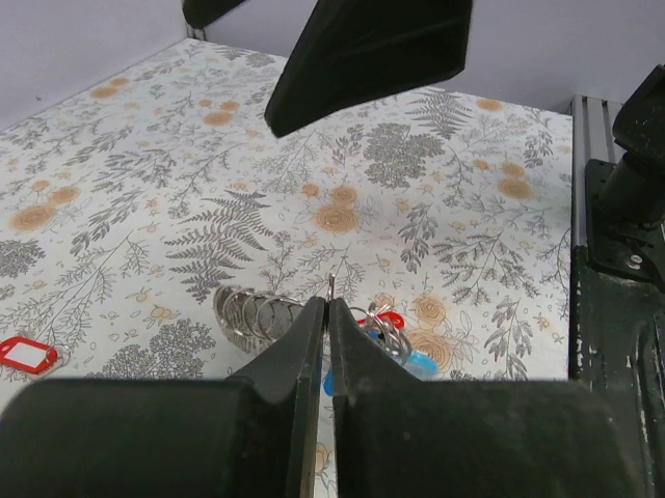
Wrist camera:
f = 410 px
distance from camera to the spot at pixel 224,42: 32.5 inches
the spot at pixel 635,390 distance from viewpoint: 11.9 inches
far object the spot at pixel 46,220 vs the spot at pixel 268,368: the spot at pixel 46,220
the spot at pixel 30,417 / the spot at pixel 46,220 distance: 18.5 inches
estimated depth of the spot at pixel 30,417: 1.3 inches
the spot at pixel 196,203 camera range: 17.2 inches
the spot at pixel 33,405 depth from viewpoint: 1.3 inches
